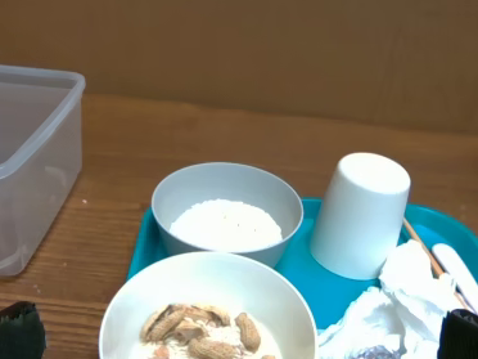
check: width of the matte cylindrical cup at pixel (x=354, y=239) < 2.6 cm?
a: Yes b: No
b

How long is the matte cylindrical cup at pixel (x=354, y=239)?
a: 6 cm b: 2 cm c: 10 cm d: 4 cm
c

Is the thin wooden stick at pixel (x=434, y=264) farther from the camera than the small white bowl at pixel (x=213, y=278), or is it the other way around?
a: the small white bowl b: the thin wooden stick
b

